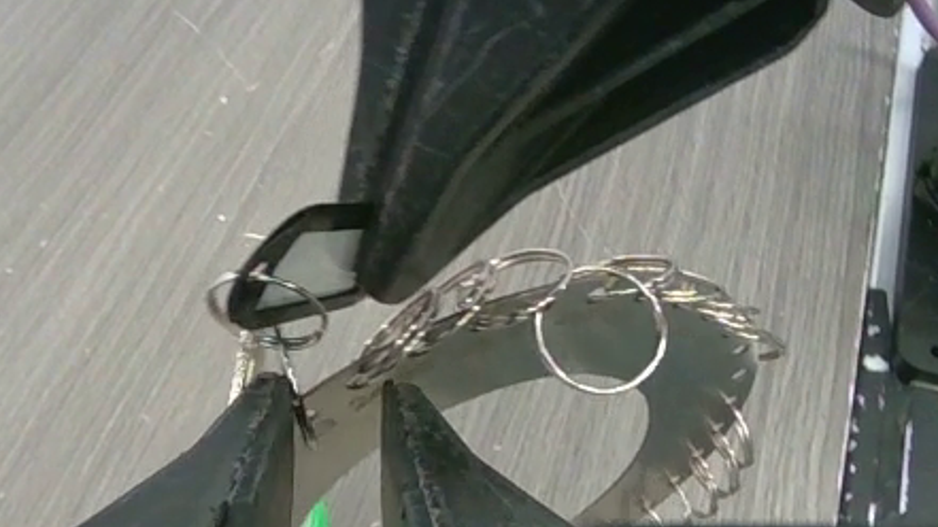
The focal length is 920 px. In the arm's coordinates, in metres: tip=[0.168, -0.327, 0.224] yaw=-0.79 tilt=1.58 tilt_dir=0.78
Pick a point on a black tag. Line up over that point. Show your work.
Black tag: pixel (298, 256)
Where the gripper would land: (339, 422)
Error right in the picture ~ -0.001 m
Error up in the picture ~ 0.007 m
Picture right, in the arm's axes = (cos(yaw), sin(yaw)) = (cos(-0.79), sin(-0.79)) = (0.704, -0.710)
Picture up, in the arm's axes = (-sin(yaw), cos(yaw)) = (0.710, 0.704)
Move = error right * picture right + error up * picture up = -0.001 * (0.704, -0.710) + 0.007 * (0.710, 0.704) = (0.004, 0.006) m
Target = tip + move = (0.168, -0.327) + (0.004, 0.006) = (0.172, -0.321) m
Length of the move = sqrt(0.004**2 + 0.006**2) = 0.007 m
Lined up before the move (within 0.02 m)? 0.007 < 0.02, so yes
